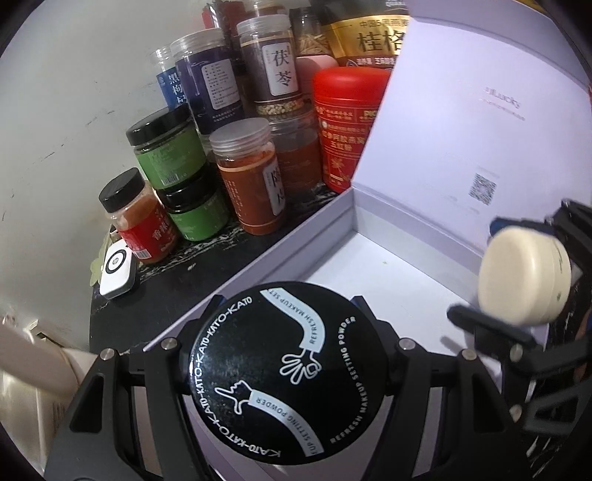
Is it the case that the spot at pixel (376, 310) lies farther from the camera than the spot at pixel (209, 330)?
yes
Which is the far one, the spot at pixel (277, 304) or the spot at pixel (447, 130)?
spot at pixel (447, 130)
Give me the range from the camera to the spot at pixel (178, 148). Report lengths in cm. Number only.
19.5
